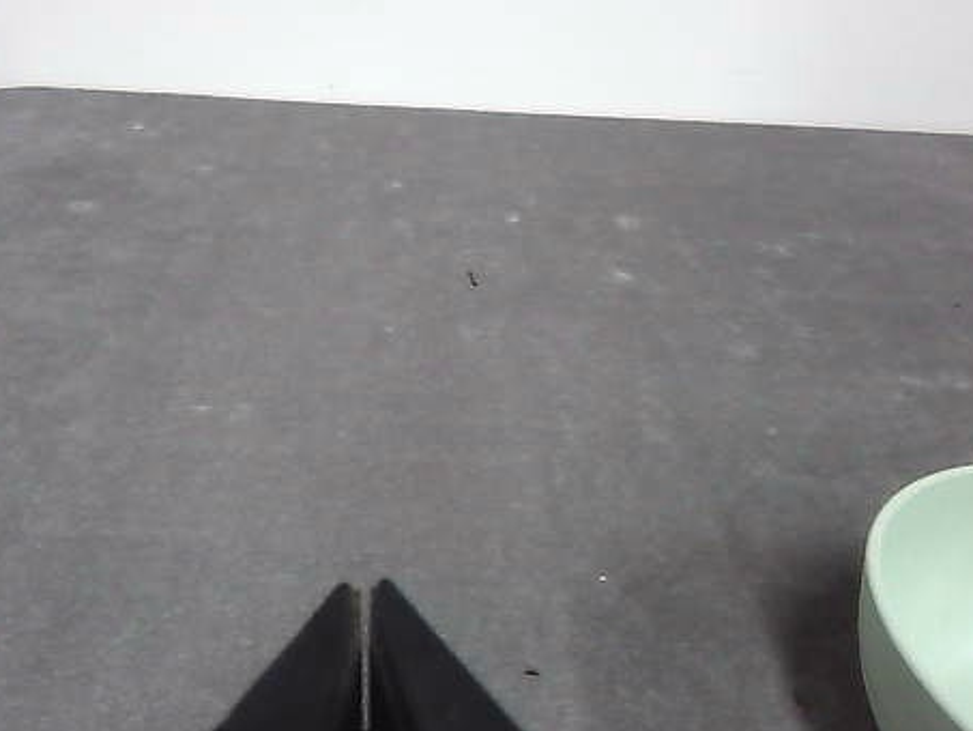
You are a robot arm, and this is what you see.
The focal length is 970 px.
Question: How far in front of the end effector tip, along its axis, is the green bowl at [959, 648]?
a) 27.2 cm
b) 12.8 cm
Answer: b

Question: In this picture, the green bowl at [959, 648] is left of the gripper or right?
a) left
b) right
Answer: b

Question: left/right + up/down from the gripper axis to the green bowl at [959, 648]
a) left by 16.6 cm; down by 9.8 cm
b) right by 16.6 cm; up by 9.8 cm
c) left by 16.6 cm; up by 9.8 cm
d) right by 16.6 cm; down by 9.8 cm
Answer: d

